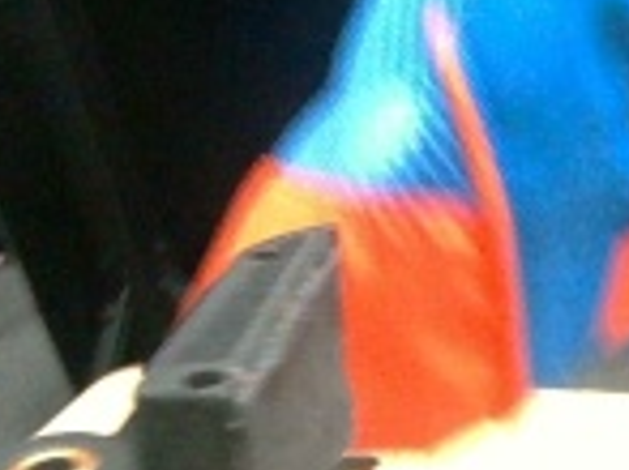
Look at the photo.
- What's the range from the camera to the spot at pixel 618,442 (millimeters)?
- about 504 mm
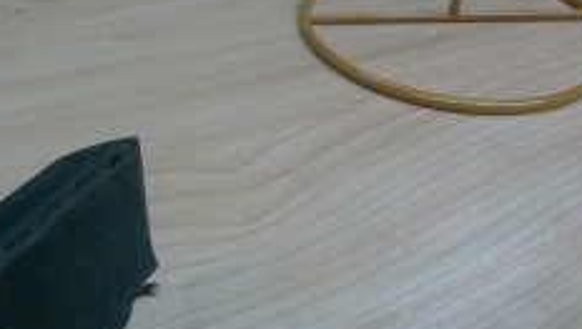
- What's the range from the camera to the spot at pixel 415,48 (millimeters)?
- about 254 mm
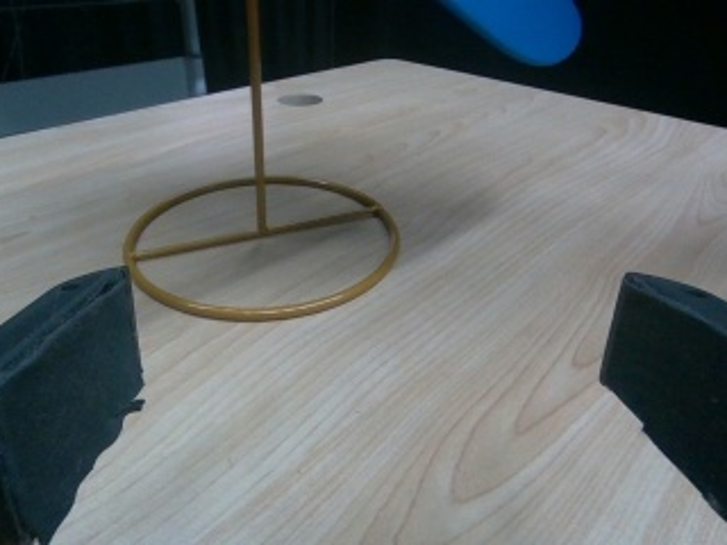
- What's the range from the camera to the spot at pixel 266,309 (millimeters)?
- about 228 mm
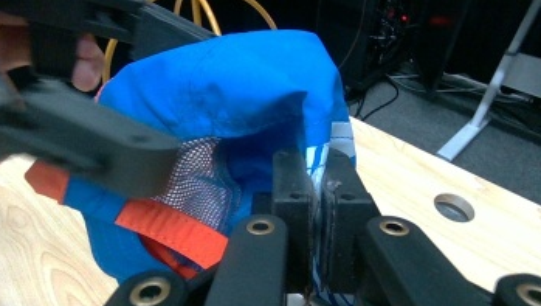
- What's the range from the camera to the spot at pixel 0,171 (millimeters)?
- about 456 mm
